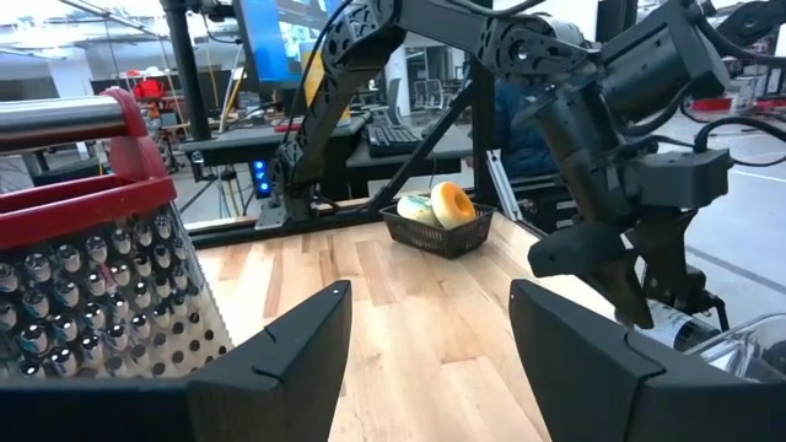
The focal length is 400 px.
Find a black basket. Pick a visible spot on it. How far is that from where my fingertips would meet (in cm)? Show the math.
Where the fingertips would meet: pixel (433, 294), depth: about 11.0 cm
Black basket: pixel (448, 243), depth: about 55.5 cm
Ahead = object depth - fingertip depth = 55.5 - 11.0 = 44.5 cm
Right of the fingertips: about 6.3 cm
Down from the fingertips: about 0.8 cm
Straight-line distance = sqrt(ahead^2 + right^2 + down^2) = sqrt(44.5^2 + 6.3^2 + 0.8^2) = 45.0 cm
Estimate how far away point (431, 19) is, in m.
0.405
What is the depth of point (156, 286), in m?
0.239
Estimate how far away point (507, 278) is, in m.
0.501
